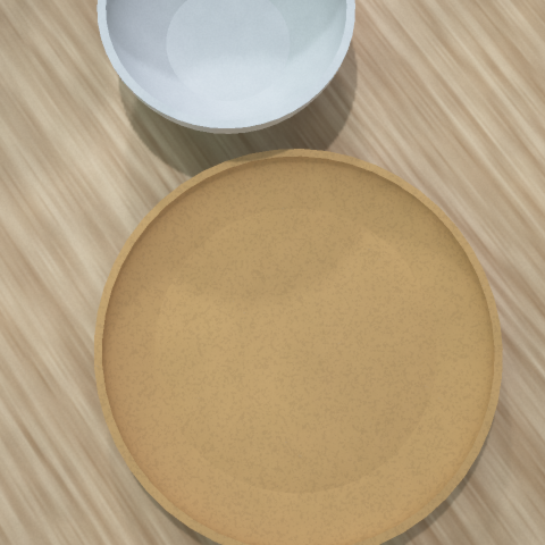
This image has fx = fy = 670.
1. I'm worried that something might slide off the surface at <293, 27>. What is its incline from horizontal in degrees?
33 degrees.
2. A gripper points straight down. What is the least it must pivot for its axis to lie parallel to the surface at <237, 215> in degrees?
74 degrees.
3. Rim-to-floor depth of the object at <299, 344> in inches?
0.4 inches.
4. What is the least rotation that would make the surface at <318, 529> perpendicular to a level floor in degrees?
61 degrees.
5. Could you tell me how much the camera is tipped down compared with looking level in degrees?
80 degrees.
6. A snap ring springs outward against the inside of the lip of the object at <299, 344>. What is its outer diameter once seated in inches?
5.6 inches.
